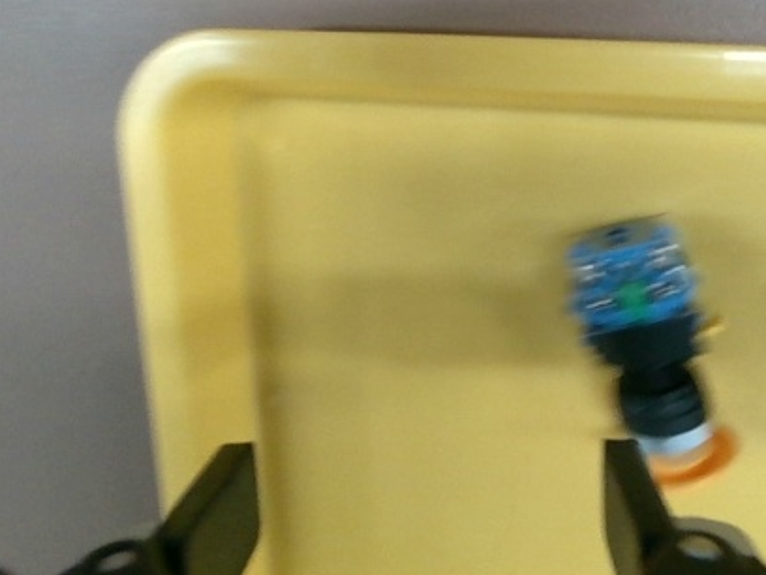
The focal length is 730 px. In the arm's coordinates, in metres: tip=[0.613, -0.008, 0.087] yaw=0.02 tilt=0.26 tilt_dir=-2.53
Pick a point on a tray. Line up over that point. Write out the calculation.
Tray: at (438, 66)
Going straight down, the gripper lands at: (500, 308)
Offset right in the picture ≈ -0.012 m
Offset up in the picture ≈ 0.083 m
Picture right, in the arm's axes = (cos(yaw), sin(yaw)) = (cos(0.02), sin(0.02)) = (1.000, 0.020)
Picture up, in the arm's axes = (-sin(yaw), cos(yaw)) = (-0.020, 1.000)
Move = offset right × picture right + offset up × picture up = -0.012 × (1.000, 0.020) + 0.083 × (-0.020, 1.000) = (-0.014, 0.083) m
Target = tip + move = (0.613, -0.008) + (-0.014, 0.083) = (0.599, 0.075) m
Distance to move = √((-0.014)² + 0.083²) = 0.084 m
Lined up before moving (within 0.02 m)? 0.084 ≥ 0.02, so no
